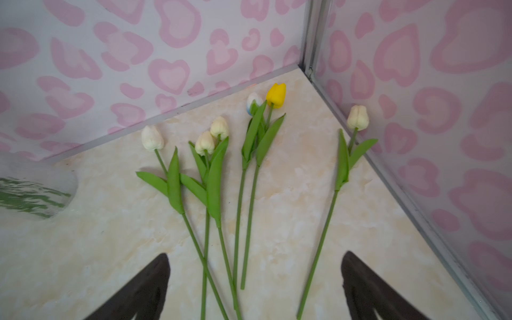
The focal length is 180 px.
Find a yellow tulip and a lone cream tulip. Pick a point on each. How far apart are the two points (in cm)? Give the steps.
Yellow tulip: at (276, 95), depth: about 33.1 cm
Lone cream tulip: at (358, 117), depth: about 31.4 cm
Difference across the image: about 14.8 cm
Depth difference = 33.1 - 31.4 = 1.7 cm
Total distance = sqrt(difference across the image^2 + depth difference^2) = sqrt(14.8^2 + 1.7^2) = 14.9 cm
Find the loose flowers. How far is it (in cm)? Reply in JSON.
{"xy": [216, 177], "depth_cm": 28.0}
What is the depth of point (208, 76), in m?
0.377
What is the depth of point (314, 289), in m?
0.230
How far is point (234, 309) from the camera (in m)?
0.230
